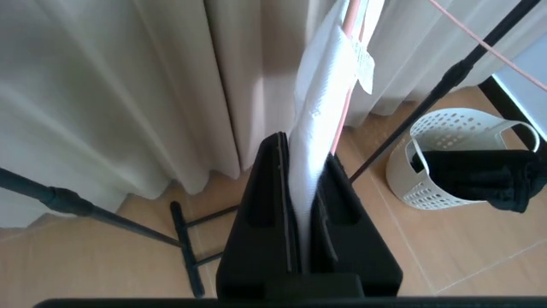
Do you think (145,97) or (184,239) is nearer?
(145,97)

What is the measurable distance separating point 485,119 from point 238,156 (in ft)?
3.33

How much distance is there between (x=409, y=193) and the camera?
1164 millimetres

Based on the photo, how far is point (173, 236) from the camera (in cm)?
120.3

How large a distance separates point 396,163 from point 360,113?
0.918 feet

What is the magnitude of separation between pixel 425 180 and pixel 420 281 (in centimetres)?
45.3

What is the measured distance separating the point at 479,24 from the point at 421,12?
1.076ft

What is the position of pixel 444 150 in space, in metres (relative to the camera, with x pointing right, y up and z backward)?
(0.846, 0.020, -1.346)

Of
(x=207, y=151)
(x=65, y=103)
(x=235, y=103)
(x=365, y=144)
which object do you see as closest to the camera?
(x=65, y=103)

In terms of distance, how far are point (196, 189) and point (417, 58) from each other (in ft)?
3.39

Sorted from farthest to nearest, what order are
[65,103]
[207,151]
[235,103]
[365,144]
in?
[365,144]
[207,151]
[235,103]
[65,103]

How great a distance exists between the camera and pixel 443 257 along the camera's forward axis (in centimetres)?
118.5

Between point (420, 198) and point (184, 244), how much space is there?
99.0 cm

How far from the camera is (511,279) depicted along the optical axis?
3.783ft

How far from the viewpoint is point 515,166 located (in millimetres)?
947

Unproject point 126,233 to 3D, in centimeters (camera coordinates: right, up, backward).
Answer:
(-62.5, -34.5, -120.3)

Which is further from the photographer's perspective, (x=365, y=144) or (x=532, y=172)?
(x=365, y=144)

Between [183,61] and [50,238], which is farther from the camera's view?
[50,238]

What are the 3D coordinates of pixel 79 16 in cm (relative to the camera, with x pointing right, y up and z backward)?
(-30.3, 21.9, -44.1)

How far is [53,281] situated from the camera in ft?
3.69

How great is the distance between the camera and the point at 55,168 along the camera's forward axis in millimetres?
807

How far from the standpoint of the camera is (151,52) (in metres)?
0.60

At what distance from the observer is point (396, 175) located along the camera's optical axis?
1.21 m
